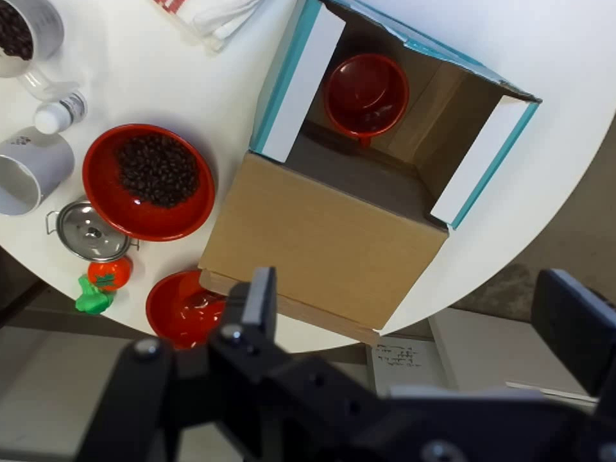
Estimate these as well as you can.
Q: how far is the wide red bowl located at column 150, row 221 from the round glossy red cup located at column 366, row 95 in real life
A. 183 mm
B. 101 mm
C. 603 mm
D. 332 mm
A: D.
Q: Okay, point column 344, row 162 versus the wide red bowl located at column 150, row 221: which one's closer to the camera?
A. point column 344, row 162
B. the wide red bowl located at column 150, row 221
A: A.
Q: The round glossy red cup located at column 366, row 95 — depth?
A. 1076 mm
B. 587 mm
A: B.
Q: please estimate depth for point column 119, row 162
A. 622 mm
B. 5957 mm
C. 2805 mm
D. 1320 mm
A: A.
